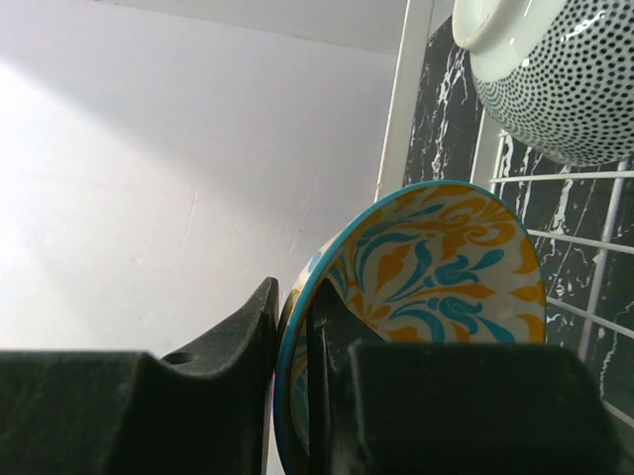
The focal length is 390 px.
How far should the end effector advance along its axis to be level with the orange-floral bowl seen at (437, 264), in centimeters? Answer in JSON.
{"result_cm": 1.5}
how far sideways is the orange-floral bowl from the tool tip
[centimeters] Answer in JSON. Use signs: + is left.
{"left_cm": -5.9}
